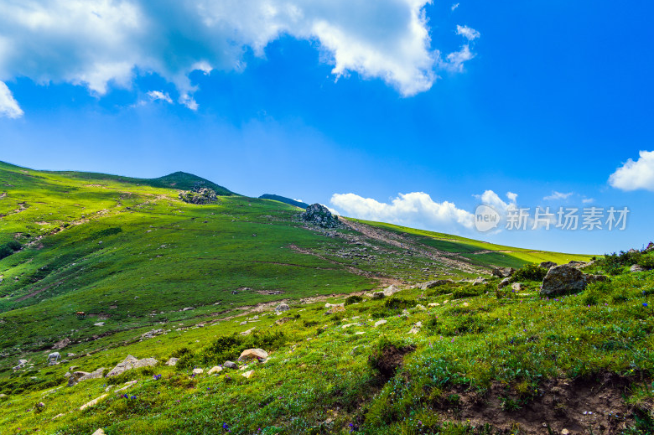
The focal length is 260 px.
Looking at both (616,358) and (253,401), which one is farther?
(253,401)

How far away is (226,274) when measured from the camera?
241ft

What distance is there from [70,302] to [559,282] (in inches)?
3096

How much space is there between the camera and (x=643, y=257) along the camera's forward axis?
53.0 ft

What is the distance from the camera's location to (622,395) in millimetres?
6069

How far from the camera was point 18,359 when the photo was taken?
33.3m

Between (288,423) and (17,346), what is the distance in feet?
175

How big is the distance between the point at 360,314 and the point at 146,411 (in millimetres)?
16813

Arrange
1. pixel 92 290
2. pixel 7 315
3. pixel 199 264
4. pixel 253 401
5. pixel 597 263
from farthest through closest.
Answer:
pixel 199 264 → pixel 92 290 → pixel 7 315 → pixel 597 263 → pixel 253 401

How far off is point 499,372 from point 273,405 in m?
8.27

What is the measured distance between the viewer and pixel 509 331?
993 centimetres

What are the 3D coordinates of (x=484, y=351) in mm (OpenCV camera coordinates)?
(5385, 4656, 8871)

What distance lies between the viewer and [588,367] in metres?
6.86

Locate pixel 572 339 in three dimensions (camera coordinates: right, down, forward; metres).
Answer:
(7.66, 3.88, 8.11)

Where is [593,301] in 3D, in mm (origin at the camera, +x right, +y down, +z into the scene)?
(11206, 3600, 10945)

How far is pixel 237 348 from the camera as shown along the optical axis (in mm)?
19855

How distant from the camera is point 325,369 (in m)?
12.3

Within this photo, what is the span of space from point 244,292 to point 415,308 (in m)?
48.6

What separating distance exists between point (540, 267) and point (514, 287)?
396 cm

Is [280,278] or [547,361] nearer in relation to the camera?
[547,361]

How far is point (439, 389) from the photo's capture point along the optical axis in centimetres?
796

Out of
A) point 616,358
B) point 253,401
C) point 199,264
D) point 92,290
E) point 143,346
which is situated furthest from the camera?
point 199,264
